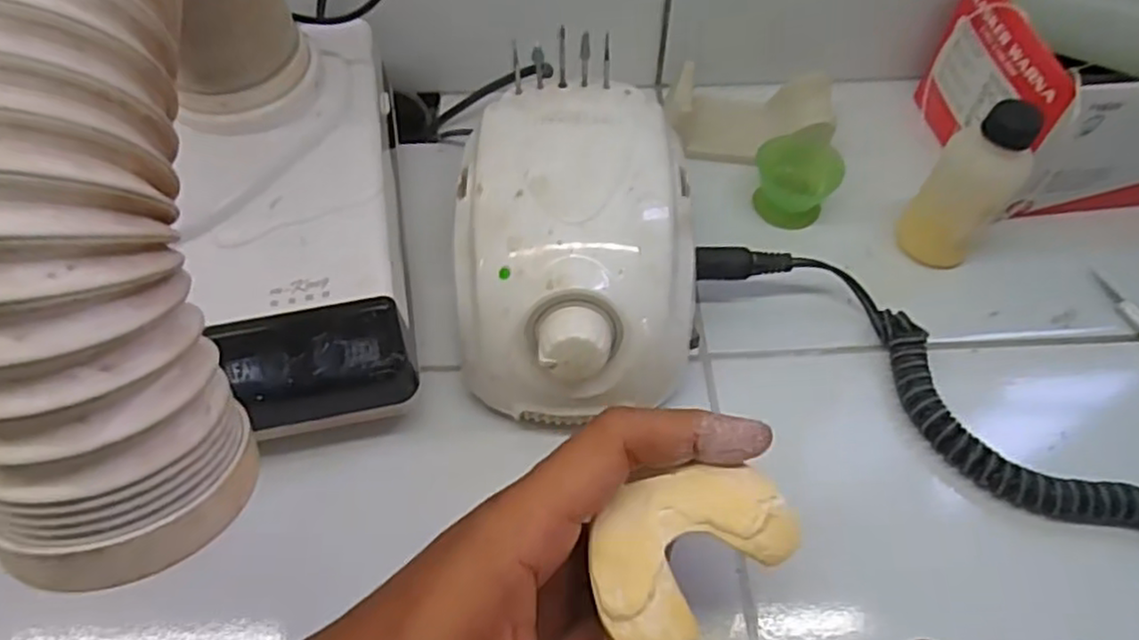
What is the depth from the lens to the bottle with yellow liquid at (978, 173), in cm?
33.0
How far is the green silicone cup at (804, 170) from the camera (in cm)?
37.7
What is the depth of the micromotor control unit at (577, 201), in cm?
31.8
